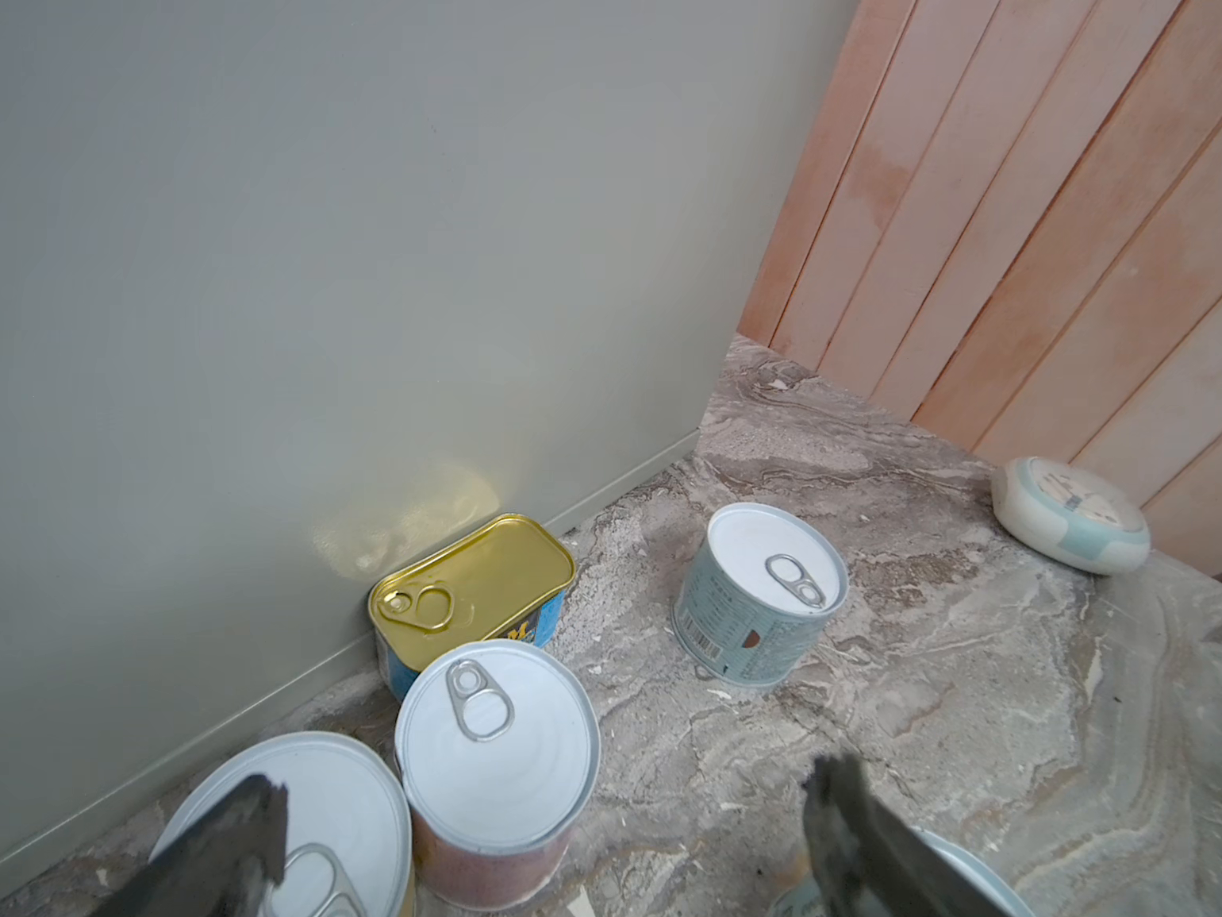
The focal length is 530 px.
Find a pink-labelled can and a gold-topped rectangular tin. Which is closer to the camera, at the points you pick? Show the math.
Pink-labelled can: at (496, 747), depth ≈ 19.4 cm
Gold-topped rectangular tin: at (474, 582), depth ≈ 26.1 cm
Compare the depths: 19.4 < 26.1
Closer to the camera: pink-labelled can
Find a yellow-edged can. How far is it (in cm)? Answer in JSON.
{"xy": [337, 816], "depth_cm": 17.1}
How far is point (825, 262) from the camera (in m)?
0.635
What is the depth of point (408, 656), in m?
0.227
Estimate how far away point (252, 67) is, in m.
0.121
